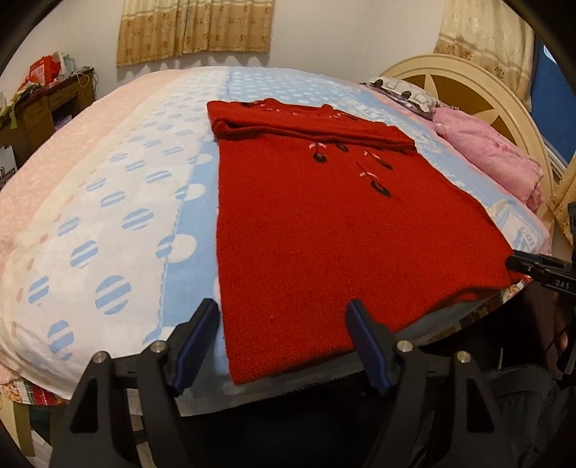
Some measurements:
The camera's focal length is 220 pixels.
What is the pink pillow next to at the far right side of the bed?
The curved wooden headboard
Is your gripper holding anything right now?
No, the black gripper fingers in front are open with nothing held between them.
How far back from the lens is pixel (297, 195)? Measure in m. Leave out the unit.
0.188
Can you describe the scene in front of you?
A bed with a light blue and white patterned sheet fills most of the view, with a red garment spread out on it. Pillows lie by a curved wooden headboard on the right, and patterned curtains hang in the background. A dark wooden piece of furniture with items on top stands at the left.
